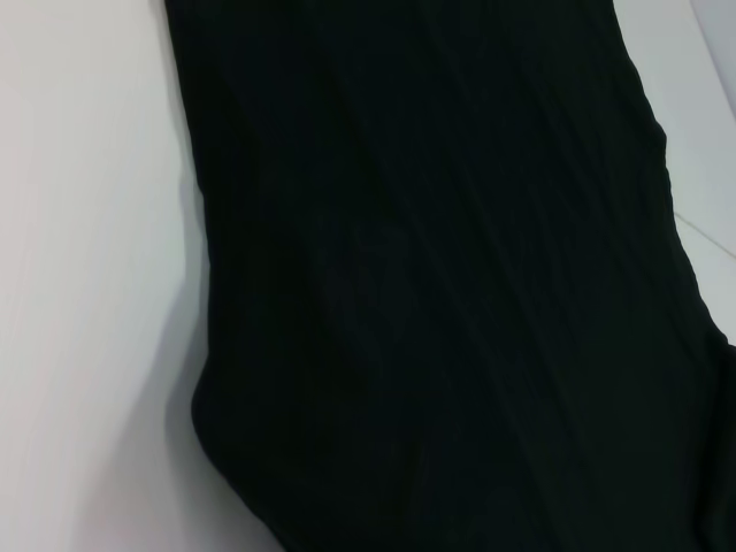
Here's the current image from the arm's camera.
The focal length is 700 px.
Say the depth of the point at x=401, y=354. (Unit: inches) approx. 11.0in
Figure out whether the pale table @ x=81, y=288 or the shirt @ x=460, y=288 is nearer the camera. the pale table
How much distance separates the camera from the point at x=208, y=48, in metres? approx. 0.266m
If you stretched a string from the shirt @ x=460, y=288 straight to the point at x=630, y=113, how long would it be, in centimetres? approx. 37.2cm
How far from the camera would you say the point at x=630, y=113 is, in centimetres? approx. 61.4cm
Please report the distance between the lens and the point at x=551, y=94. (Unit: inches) approx. 20.1in
